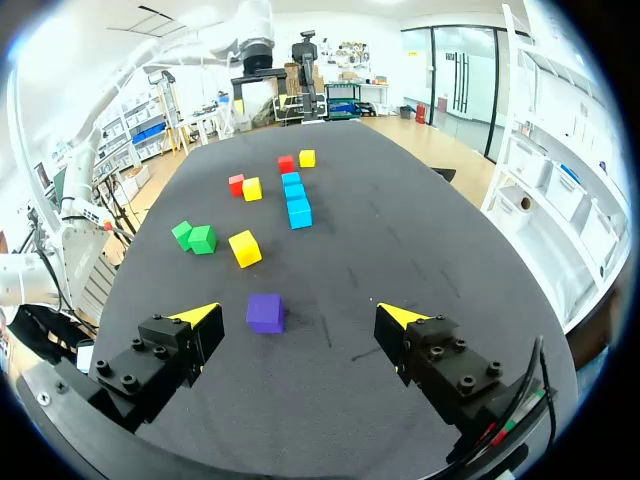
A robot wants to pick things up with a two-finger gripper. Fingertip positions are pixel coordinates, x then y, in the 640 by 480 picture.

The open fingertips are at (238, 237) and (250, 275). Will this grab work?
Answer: Yes

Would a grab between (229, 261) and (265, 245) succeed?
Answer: Yes

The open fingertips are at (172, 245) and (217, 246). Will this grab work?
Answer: Yes

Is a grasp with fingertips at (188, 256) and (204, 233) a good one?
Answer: Yes

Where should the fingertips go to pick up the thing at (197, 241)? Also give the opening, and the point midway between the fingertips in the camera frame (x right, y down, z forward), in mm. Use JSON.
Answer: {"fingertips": [[175, 240], [220, 235]], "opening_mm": 88, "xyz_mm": [-170, 9, 299]}

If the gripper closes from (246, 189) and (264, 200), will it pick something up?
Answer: No

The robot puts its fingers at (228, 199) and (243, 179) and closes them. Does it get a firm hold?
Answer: Yes

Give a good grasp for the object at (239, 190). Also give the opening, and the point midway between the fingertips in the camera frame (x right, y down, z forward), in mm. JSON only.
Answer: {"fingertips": [[228, 193], [264, 188]], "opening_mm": 75, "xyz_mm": [-114, -79, 388]}

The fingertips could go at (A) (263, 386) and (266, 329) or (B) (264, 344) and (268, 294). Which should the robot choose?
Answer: B

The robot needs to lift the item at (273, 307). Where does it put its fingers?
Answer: [[245, 317], [295, 318]]

